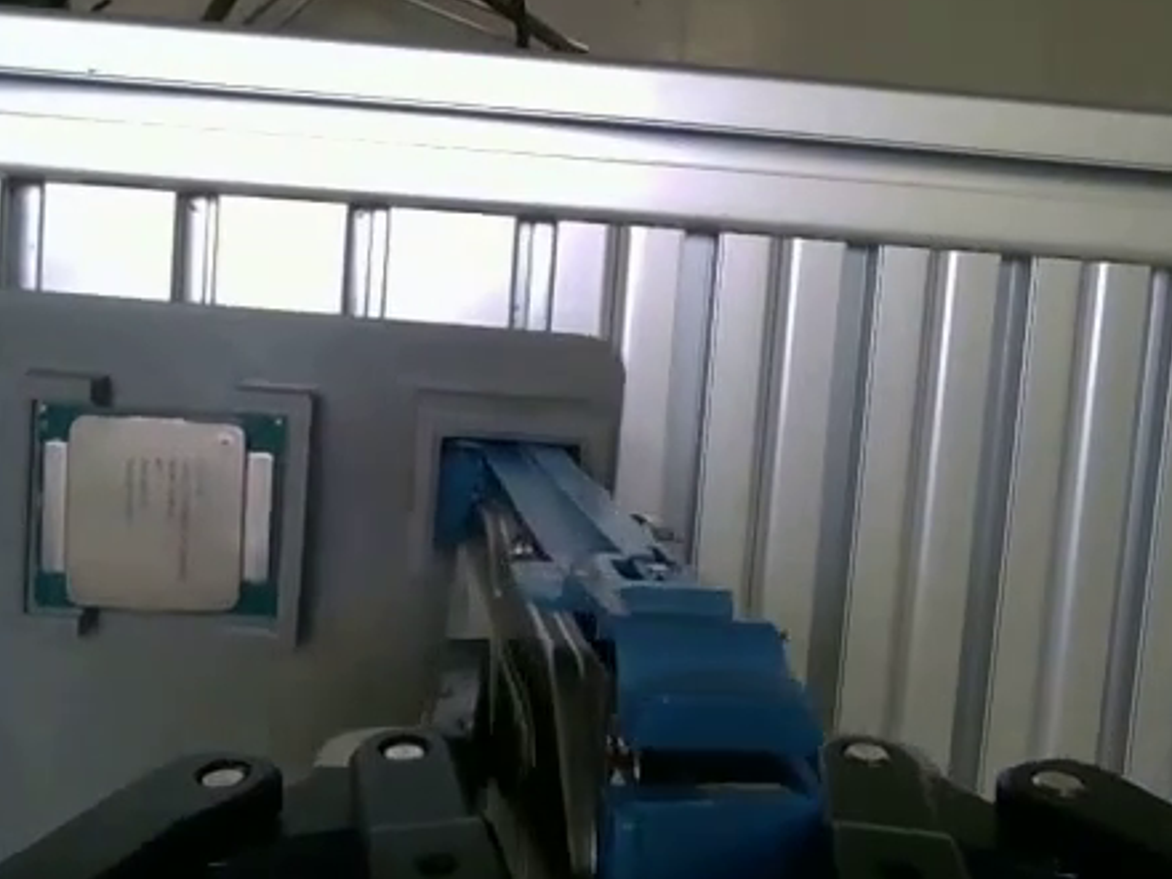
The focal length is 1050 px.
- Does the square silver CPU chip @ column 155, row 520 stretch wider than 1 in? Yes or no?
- yes
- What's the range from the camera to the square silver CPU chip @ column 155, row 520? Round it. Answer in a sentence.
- From where the picture was taken, the square silver CPU chip @ column 155, row 520 is about 9 in away.
